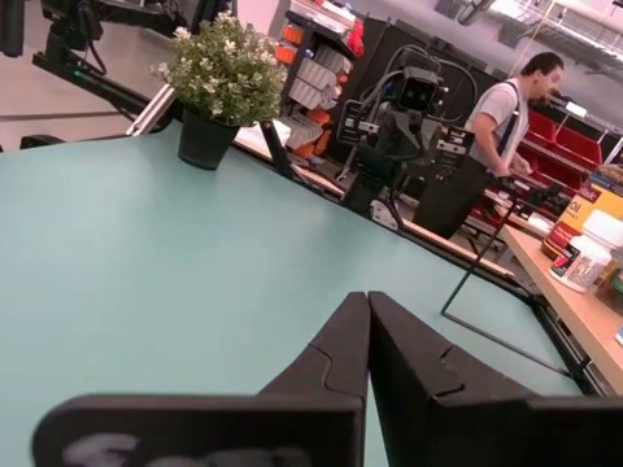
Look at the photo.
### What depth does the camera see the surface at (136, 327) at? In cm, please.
31.2 cm.

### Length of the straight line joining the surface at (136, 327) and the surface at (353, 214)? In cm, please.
Around 50.8 cm, point to point.

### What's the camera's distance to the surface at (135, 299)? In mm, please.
Around 339 mm.

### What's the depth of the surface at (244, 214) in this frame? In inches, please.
Its depth is about 22.3 in.

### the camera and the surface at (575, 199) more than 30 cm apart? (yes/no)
yes

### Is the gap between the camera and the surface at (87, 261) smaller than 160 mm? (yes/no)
no

